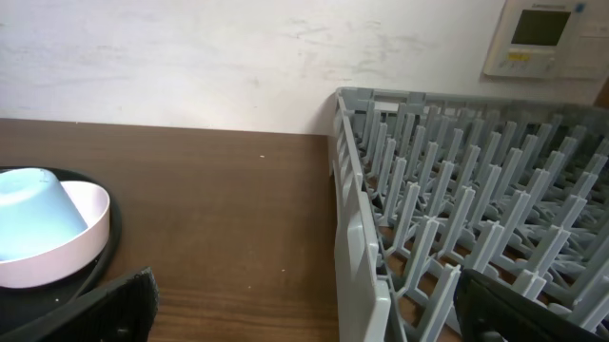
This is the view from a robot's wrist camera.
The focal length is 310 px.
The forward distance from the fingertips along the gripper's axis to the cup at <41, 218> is 5.9 inches.
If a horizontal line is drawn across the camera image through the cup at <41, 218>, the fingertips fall below it.
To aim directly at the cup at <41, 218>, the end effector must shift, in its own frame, down.
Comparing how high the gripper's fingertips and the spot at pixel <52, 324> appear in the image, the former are higher.
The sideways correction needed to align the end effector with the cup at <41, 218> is 8.9 inches to the left.
